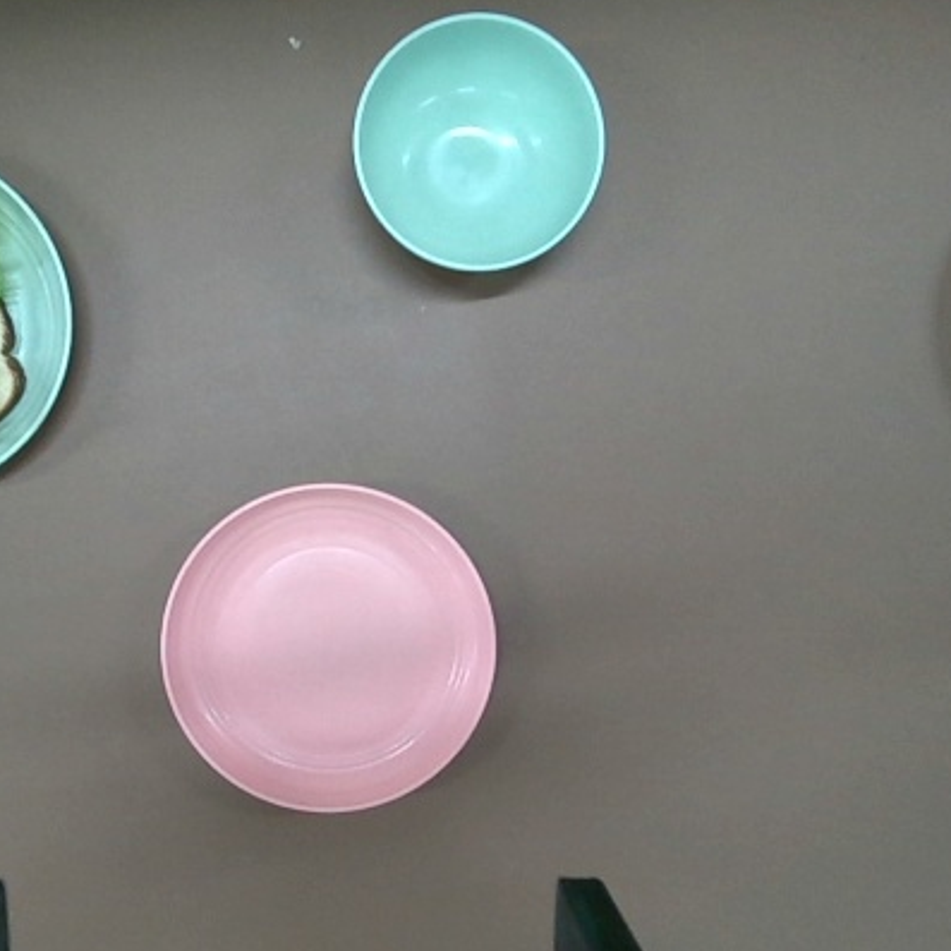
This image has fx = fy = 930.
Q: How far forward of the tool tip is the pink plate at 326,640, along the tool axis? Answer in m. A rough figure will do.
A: 0.41
